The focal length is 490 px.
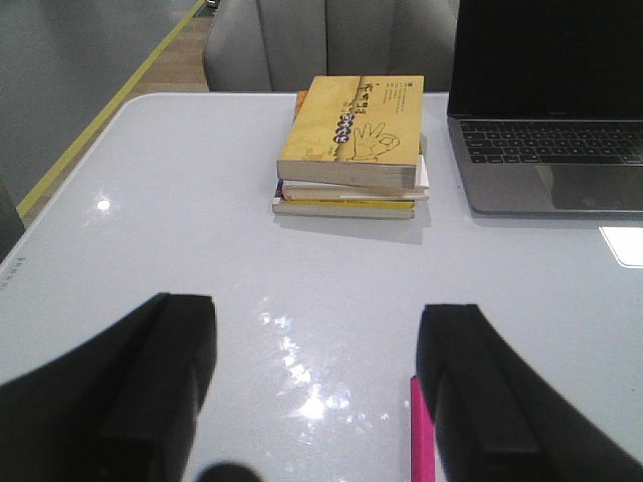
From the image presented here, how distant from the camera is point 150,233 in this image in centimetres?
52.3

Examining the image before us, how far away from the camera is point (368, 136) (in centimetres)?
53.5

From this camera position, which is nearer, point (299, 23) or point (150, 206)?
point (150, 206)

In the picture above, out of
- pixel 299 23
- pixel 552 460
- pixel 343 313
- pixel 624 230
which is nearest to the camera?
pixel 552 460

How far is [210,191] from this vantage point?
0.58 m

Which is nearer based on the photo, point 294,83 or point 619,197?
point 619,197

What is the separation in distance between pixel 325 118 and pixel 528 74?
0.28 meters

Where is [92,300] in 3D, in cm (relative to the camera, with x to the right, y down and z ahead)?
(-20.9, 7.5, 45.2)

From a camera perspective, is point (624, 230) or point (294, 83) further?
point (294, 83)

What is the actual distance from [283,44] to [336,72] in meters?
0.12

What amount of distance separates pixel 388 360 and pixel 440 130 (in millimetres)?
380

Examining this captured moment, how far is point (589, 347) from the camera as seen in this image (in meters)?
0.40

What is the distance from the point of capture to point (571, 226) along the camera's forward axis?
0.51 metres

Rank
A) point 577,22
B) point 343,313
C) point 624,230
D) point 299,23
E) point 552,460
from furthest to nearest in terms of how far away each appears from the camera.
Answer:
point 299,23 > point 577,22 > point 624,230 > point 343,313 > point 552,460

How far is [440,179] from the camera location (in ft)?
1.92

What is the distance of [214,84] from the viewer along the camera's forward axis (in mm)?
915

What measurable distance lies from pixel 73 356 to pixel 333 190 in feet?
1.48

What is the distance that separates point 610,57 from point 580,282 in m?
0.34

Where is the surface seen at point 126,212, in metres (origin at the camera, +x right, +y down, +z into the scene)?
(-0.218, -0.007, 0.551)

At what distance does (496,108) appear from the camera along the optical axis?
67.2 cm

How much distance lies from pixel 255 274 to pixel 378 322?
0.416 ft

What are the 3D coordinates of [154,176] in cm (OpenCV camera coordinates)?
(-20.6, -5.2, 60.6)

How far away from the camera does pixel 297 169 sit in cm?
51.4
